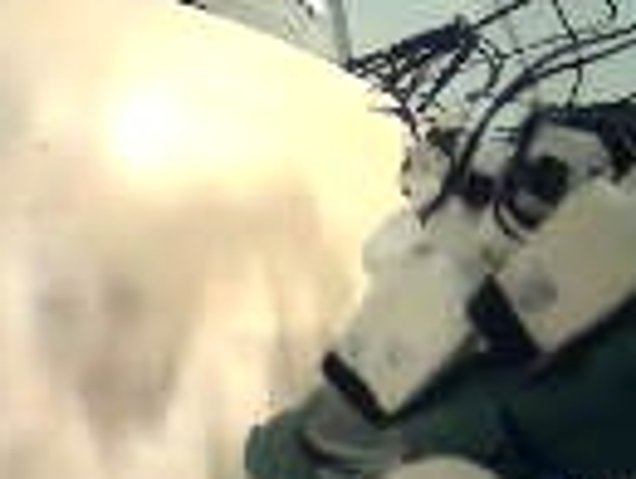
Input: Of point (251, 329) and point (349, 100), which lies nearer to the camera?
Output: point (251, 329)
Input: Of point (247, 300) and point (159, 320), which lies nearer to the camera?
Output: point (159, 320)
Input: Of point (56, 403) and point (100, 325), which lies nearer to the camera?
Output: point (56, 403)
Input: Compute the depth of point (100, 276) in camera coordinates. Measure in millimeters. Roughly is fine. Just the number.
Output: 329
